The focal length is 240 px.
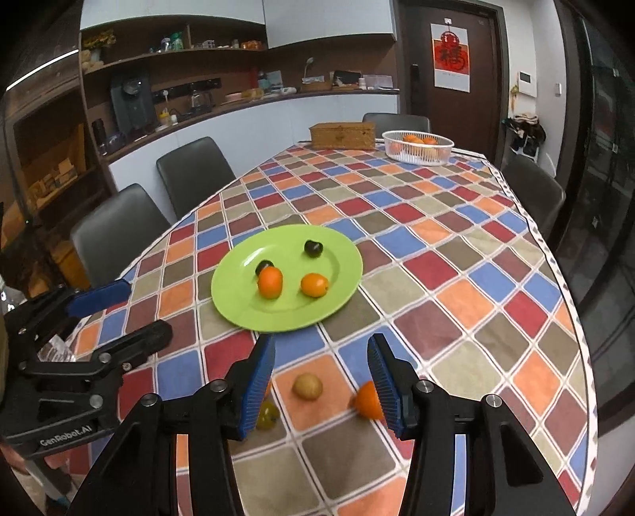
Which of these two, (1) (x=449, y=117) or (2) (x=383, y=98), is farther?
(1) (x=449, y=117)

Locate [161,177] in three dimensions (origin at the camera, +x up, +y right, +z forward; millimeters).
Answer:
(422, -701, 849)

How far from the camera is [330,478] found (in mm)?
160

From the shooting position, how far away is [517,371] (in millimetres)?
201

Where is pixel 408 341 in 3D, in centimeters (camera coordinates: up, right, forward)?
(-7.7, 9.9, 25.9)

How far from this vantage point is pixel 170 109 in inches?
43.33

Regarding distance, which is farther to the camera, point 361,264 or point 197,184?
point 197,184

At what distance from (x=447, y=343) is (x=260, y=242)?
0.323 m

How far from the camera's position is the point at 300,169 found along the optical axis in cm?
73.2

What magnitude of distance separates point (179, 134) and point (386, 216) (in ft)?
3.601

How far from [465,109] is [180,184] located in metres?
2.302

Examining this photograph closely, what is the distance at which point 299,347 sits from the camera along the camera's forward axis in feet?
0.886

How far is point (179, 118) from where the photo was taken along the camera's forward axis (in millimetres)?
1155

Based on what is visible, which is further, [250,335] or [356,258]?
[356,258]

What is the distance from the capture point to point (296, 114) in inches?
68.34

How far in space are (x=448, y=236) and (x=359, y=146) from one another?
0.623 meters

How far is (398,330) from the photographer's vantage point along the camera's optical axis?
27.2 centimetres

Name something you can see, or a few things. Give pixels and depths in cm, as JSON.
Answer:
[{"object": "brown fruit", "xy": [306, 386], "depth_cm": 21.4}, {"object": "orange", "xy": [367, 400], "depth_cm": 19.1}]
